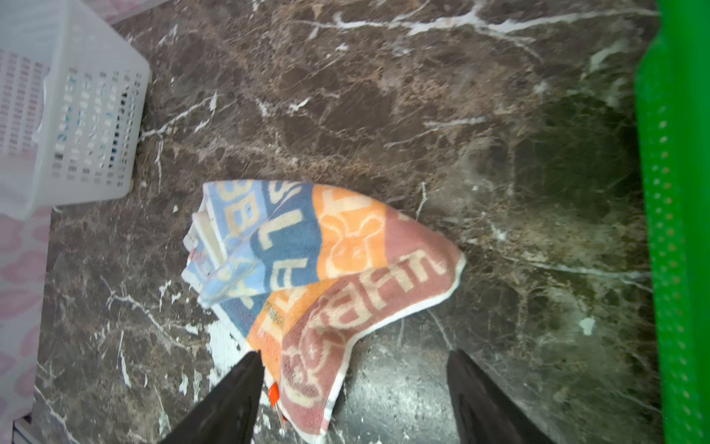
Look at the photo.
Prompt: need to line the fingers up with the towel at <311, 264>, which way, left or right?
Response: left

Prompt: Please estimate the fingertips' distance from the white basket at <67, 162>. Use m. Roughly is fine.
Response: 0.40 m

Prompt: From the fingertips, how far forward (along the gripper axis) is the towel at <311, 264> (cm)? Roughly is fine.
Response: 12 cm

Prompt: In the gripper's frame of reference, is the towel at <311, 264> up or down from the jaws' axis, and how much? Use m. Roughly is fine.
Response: down by 0.04 m

